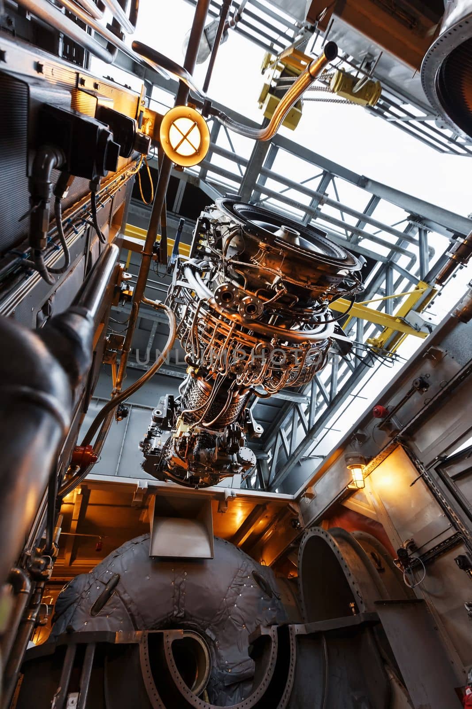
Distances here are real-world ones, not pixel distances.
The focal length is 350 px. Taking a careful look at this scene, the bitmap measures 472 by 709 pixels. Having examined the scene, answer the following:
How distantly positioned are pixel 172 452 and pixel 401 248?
609 centimetres

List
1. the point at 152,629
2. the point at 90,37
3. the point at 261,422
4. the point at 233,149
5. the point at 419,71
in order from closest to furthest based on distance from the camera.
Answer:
the point at 90,37, the point at 152,629, the point at 419,71, the point at 233,149, the point at 261,422

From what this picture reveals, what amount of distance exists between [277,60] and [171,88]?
192 cm

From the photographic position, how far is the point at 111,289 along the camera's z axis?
3.10 meters

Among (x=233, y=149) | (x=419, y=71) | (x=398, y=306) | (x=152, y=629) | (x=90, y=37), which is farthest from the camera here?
(x=398, y=306)

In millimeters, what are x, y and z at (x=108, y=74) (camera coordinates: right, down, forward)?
(-914, -2007, 2502)

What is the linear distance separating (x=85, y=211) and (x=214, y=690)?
409cm

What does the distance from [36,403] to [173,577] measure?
3724 millimetres

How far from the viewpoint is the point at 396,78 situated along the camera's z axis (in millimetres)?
4410

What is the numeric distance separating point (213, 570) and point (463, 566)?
233 cm

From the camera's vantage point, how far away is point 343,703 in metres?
2.66

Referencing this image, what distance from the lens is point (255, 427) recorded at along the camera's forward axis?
4270 millimetres

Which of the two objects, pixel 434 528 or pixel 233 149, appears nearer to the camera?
pixel 434 528

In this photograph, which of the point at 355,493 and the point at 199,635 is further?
the point at 355,493

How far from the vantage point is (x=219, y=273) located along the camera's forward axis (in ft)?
9.84

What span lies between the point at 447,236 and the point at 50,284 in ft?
23.0

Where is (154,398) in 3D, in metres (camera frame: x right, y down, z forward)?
(-1.93, 1.04, 8.27)

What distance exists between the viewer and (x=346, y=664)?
2824 mm

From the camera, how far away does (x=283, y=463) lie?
915 cm

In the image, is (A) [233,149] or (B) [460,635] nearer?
(B) [460,635]

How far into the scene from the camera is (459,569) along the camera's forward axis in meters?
2.85

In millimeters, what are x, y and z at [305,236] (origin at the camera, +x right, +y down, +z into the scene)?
(660, -1128, 3338)

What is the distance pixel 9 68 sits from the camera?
2.88 ft
